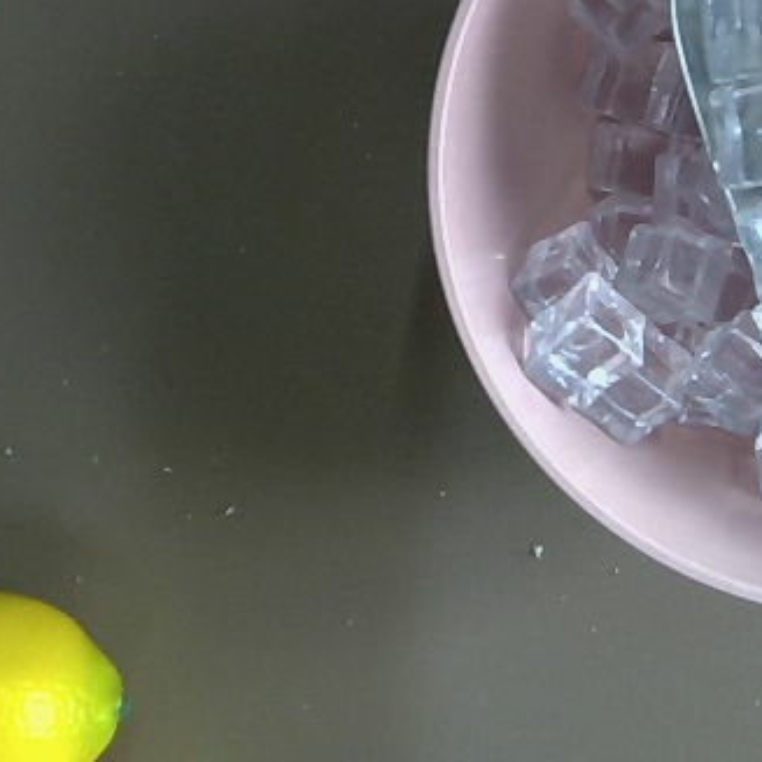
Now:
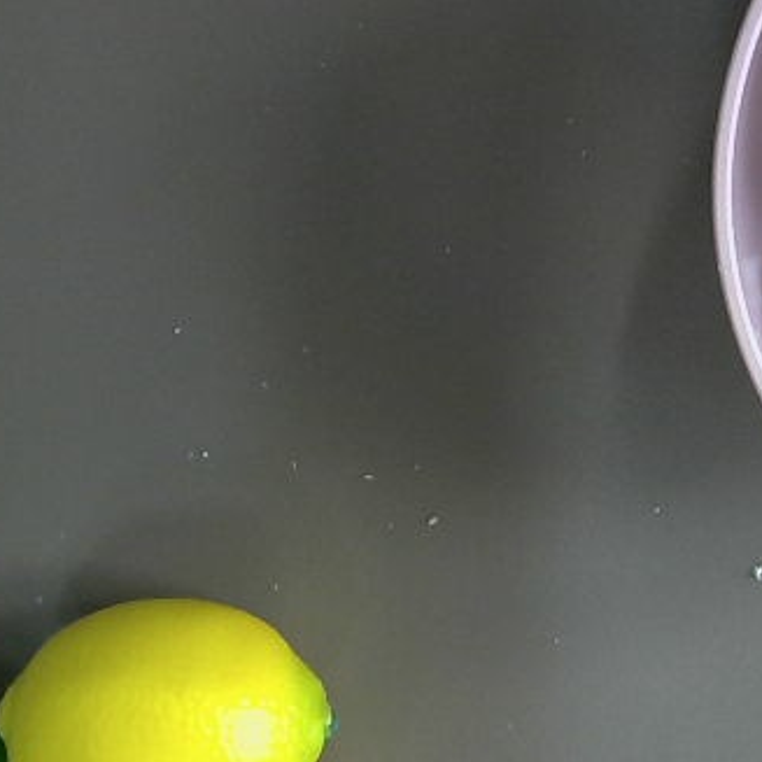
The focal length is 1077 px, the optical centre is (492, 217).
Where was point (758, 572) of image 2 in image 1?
[538, 550]
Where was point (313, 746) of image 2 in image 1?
[102, 728]
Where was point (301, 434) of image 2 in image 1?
[102, 429]
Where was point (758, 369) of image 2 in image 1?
[473, 344]
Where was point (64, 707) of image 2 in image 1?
out of view
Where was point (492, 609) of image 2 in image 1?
[289, 594]
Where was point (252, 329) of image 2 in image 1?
[53, 328]
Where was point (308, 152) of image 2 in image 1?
[106, 156]
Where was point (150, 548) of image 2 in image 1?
out of view
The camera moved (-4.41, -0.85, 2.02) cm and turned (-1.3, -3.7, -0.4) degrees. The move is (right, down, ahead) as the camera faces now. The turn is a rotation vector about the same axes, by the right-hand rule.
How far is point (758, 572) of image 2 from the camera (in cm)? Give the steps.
Match in image 1: (538, 550)
Lens distortion: small
Corrected for the turn = (538, 550) rotated by (1.3, 3.7, 0.4) degrees = (605, 525)
Shift in x = 605 - 758 = -153 px
Pixels from centre = 605 - 492 = 113 px
Depth = (focal length × move right - pixels from centre × move ahead) / shift = (1077 × (-4.41) - 113 × 2.02) / (-153) = (-4749.57 - 228.26) / (-153) = -4977.83 / (-153) = 32.5 cm
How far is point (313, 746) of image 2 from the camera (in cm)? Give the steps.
Match in image 1: (102, 728)
Lens distortion: small
Corrected for the turn = (102, 728) rotated by (1.3, 3.7, 0.4) degrees = (179, 686)
Shift in x = 179 - 313 = -134 px
Pixels from centre = 179 - 492 = -313 px
Depth = (focal length × move right - pixels from centre × move ahead) / shift = (1077 × (-4.41) - (-313) × 2.02) / (-134) = (-4749.57 - (-632.26)) / (-134) = -4117.31 / (-134) = 30.7 cm
